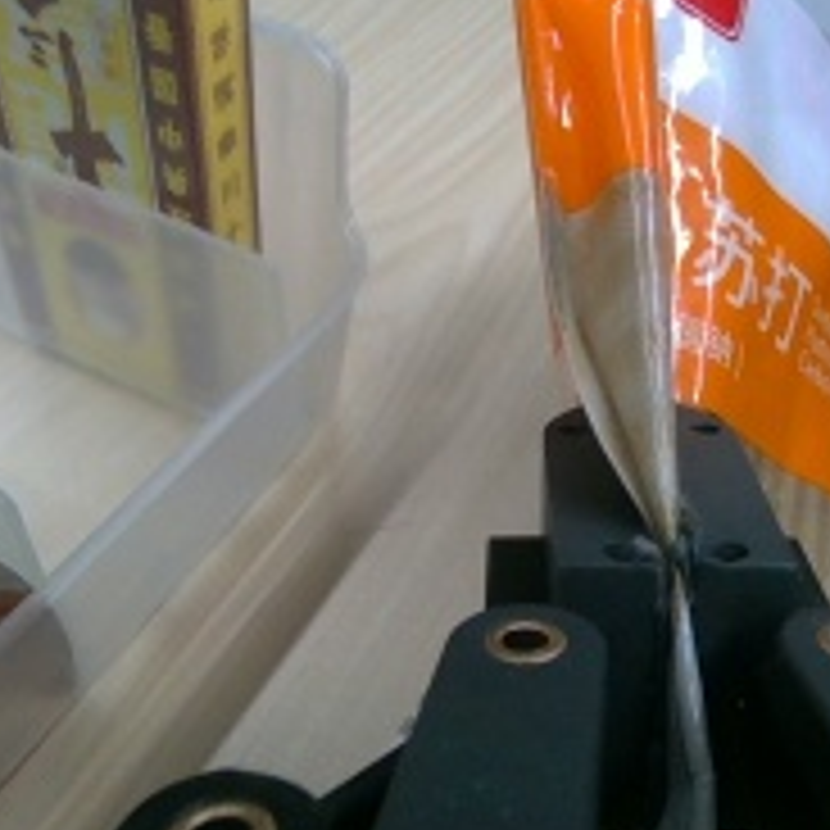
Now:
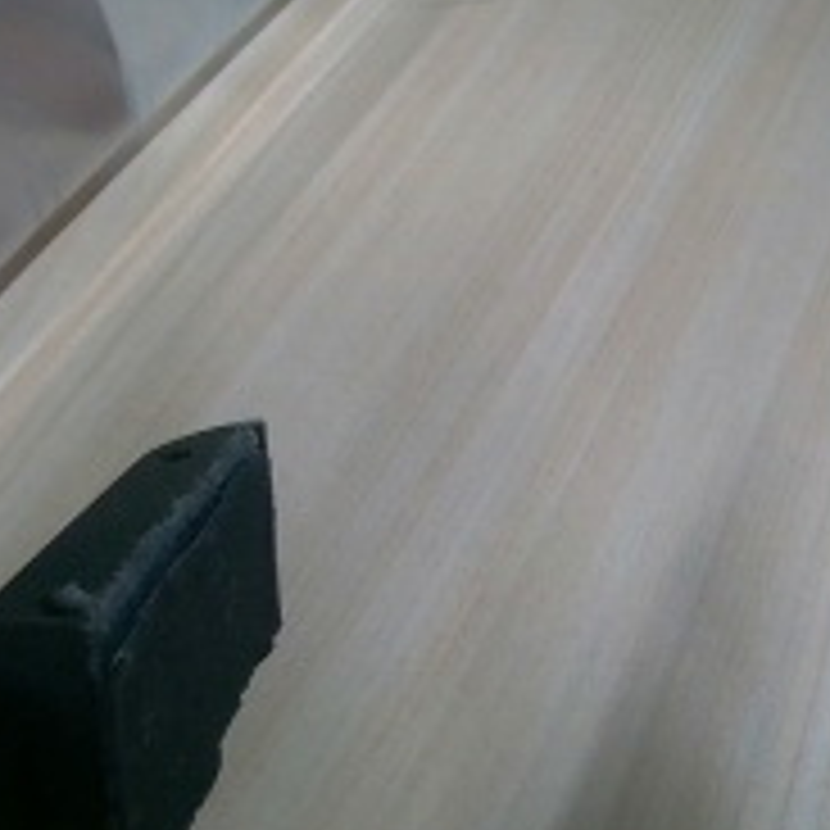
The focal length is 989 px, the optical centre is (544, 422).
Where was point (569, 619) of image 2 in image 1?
out of view
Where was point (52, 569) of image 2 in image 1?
on the gripper
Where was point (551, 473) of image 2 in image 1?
out of view
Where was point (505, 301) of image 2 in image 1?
out of view
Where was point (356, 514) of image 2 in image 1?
out of view
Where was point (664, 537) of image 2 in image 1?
out of view
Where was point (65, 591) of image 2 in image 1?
on the gripper
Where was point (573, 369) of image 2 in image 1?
out of view
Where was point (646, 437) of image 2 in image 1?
out of view
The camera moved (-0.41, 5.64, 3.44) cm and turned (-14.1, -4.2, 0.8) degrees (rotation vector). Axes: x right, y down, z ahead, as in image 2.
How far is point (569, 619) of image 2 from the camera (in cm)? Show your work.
Same point in image 1: out of view, so can't triangulate
Depth by eye ≈ 14.5 cm
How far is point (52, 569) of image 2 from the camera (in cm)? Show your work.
Same point in image 1: it moves with the camera, so can't triangulate
Depth by eye ≈ 6.8 cm
